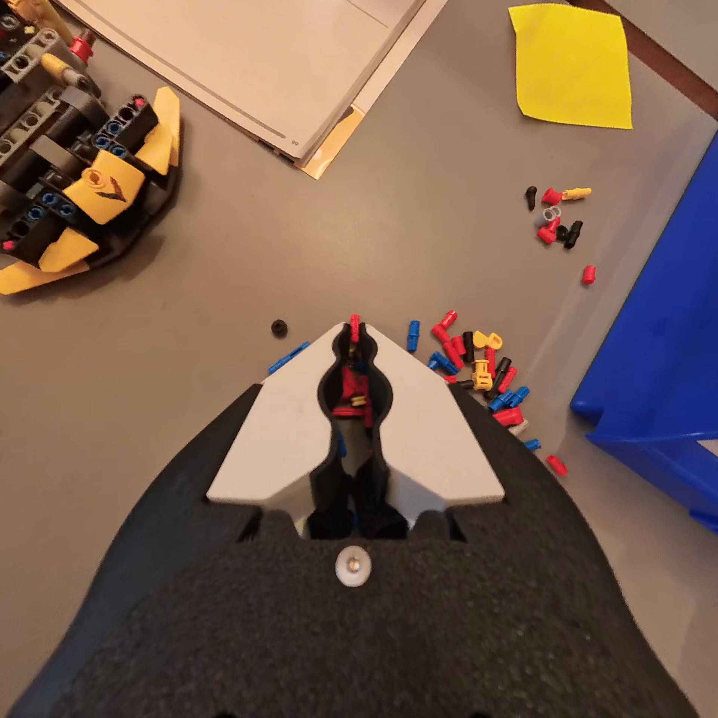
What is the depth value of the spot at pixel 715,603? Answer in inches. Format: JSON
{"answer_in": 6}
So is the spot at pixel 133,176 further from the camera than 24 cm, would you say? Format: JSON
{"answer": false}
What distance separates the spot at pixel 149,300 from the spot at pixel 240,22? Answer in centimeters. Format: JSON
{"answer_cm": 16}
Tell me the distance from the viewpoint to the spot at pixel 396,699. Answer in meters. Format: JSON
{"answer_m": 0.04}
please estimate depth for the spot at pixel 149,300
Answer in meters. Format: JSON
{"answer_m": 0.14}
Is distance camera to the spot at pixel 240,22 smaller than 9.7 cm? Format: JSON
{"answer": false}
